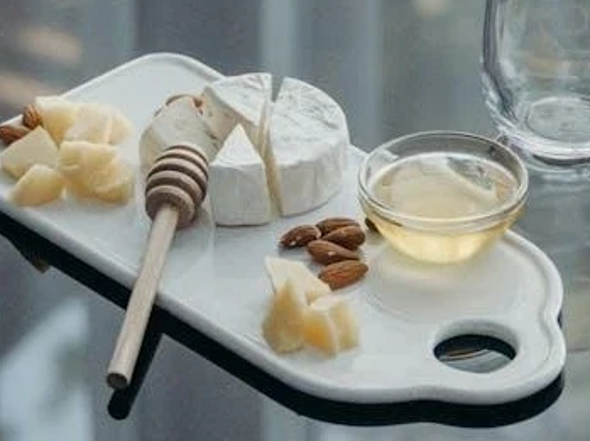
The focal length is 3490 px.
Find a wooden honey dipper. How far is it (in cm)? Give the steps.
Position in the image: (168, 218)
Edge pixels: (114, 389), (188, 146)
Span in the image = √((188 − 114)² + (389 − 146)²) = 254 px
Real span ≈ 11.1 cm
Depth = focal length × real span / span in the image = 3490 × 11.1 / 254 = 152.5 cm
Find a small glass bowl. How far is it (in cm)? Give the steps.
Position in the image: (442, 193)
Edge pixels: (360, 195), (524, 193)
Span in the image = √((524 − 360)² + (195 − 193)²) = 164 px
Real span ≈ 7.2 cm
Depth = focal length × real span / span in the image = 3490 × 7.2 / 164 = 153.2 cm
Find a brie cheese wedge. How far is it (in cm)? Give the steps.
Position in the image: (305, 147)
Edge pixels: (305, 212), (306, 83)
Span in the image = √((306 − 305)² + (212 − 83)²) = 129 px
Real span ≈ 5.7 cm
Depth = focal length × real span / span in the image = 3490 × 5.7 / 129 = 154.2 cm
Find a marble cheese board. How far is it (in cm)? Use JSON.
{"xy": [242, 283], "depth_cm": 150.1}
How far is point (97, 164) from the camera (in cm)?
155.3
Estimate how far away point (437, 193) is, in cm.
153.1
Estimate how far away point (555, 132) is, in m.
1.59
